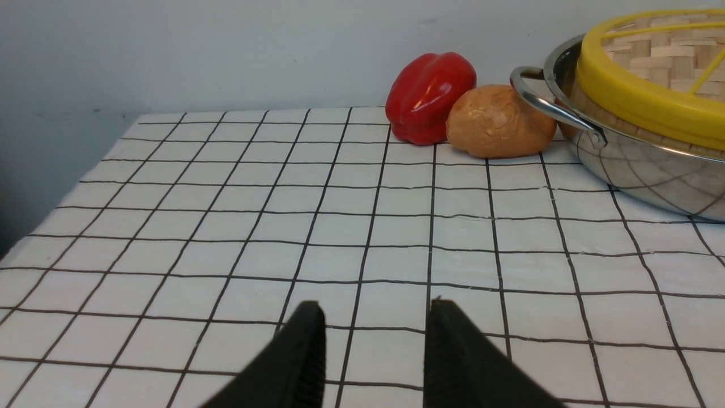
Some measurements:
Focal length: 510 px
Prompt: does the camera sit more than 300 mm from the spot at x=18, y=216
Response: Yes.

Prompt: Guess how far the spot at x=151, y=72 is from the lens. I need it in mm.
Response: Approx. 570 mm.

Prompt: Calculate the distance from the spot at x=242, y=181 to the spot at x=18, y=216. I need it in mm.
Response: Approx. 458 mm.

Prompt: Tell me how far into the scene the spot at x=50, y=202 sits, measured from the camera. I need it in mm.
Response: Approx. 703 mm.

